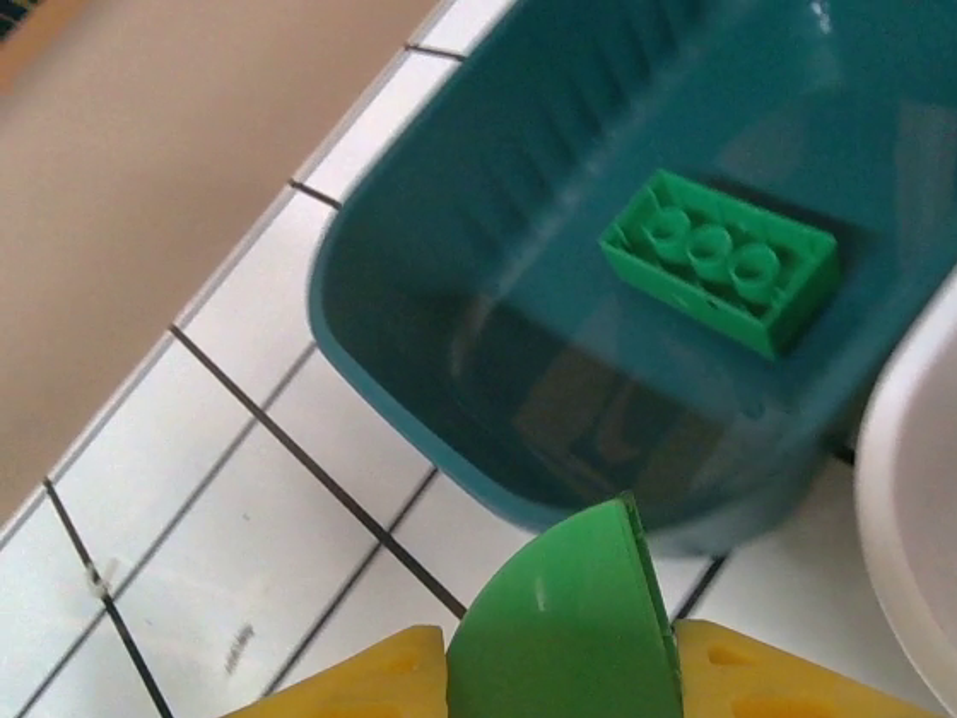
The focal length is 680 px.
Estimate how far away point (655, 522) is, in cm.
12.4
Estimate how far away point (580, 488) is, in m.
0.205
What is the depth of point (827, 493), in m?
0.176
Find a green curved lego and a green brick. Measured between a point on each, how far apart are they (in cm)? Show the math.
Green curved lego: pixel (561, 659), depth ≈ 8.4 cm
Green brick: pixel (723, 260), depth ≈ 19.4 cm
Difference across the image ≈ 9.0 cm
Depth difference = 19.4 − 8.4 = 11.0 cm
Distance = √(difference across the image² + depth difference²) = √(9.0² + 11.0²) = 14.2 cm
